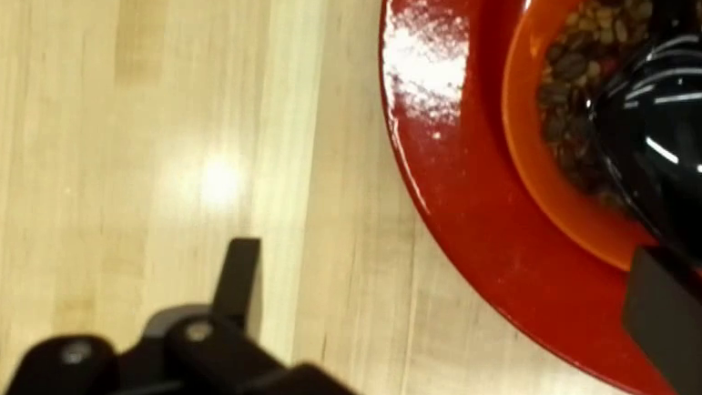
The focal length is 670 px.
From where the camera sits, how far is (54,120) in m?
0.34

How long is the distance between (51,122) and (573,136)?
25.1cm

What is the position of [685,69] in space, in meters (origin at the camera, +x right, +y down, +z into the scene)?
(0.105, -0.040, 0.213)

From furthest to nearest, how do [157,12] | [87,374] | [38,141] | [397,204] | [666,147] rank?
[38,141]
[157,12]
[397,204]
[666,147]
[87,374]

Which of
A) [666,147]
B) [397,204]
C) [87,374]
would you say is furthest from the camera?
[397,204]

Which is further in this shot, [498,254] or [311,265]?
[311,265]

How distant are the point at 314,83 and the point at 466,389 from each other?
0.476 feet

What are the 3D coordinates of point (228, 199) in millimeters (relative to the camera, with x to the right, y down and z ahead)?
(-57, 1, 308)

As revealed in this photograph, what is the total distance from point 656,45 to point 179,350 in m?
0.18

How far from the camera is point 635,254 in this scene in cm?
16.0

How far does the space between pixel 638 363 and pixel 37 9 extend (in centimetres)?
31.6

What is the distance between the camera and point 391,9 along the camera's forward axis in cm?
25.5

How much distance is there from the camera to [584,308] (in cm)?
24.1

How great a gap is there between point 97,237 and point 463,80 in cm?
19.6

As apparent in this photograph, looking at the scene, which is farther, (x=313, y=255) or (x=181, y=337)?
(x=313, y=255)

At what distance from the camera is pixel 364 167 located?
0.943 ft

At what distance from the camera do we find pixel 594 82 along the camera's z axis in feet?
0.77

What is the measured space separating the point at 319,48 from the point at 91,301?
0.562 ft

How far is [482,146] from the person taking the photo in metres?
0.26

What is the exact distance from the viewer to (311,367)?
97 mm

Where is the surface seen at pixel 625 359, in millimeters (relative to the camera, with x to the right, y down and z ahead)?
(94, 55, 233)

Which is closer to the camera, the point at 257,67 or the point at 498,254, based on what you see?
the point at 498,254

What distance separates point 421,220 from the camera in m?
0.28
